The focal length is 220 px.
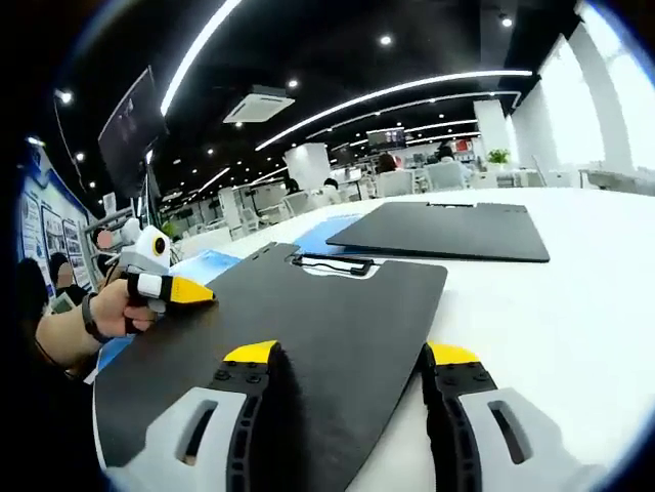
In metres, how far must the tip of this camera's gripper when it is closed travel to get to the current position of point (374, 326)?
0.009

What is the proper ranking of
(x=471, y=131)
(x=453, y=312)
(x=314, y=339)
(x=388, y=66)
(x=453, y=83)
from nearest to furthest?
(x=314, y=339), (x=453, y=312), (x=388, y=66), (x=453, y=83), (x=471, y=131)

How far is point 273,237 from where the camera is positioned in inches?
25.34

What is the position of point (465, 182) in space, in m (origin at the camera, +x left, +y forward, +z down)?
(-1.368, 2.264, -0.787)

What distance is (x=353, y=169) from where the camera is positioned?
3.739m

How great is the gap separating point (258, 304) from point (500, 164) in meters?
3.791

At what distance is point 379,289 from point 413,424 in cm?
10.6

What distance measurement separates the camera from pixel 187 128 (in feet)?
8.565

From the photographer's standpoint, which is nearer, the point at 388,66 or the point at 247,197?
the point at 388,66

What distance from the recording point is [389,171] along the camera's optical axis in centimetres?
266.3

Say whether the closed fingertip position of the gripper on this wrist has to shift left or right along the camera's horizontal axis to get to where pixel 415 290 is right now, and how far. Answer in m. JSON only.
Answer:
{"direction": "right", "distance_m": 0.037}

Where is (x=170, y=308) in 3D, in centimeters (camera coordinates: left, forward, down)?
(17.2, 14.7, 5.6)

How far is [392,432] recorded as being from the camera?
0.076 metres

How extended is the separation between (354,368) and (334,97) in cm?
454.6

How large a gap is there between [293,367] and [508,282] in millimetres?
196

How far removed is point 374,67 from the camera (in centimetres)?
259.6

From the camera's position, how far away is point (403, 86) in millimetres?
3218

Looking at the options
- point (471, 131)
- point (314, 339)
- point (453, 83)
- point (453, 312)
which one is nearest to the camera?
point (314, 339)

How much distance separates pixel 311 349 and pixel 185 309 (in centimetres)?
13.8

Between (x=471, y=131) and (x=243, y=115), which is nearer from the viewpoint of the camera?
(x=243, y=115)

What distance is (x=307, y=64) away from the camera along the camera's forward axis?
7.271ft

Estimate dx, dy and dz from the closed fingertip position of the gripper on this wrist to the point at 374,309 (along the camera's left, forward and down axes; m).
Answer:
(-0.005, 0.022, -0.012)

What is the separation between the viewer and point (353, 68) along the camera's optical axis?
2.560m

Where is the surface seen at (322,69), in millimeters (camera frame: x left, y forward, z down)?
(431, 2442, -2729)

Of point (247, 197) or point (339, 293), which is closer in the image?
point (339, 293)

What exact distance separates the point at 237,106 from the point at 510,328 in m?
3.699

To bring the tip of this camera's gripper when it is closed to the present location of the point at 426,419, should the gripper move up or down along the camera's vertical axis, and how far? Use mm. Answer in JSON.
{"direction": "down", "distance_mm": 29}
